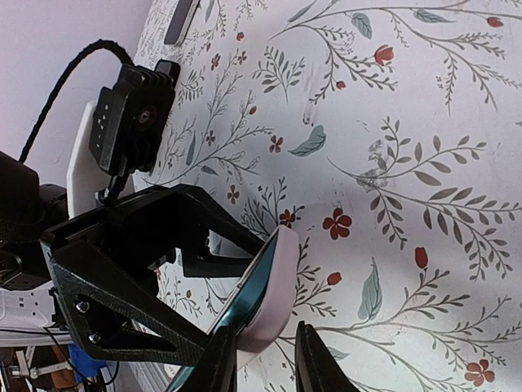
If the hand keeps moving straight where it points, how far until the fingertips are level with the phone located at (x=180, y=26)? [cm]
31.0 cm more.
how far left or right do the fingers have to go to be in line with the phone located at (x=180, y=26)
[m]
0.107 m to the left, roughly.
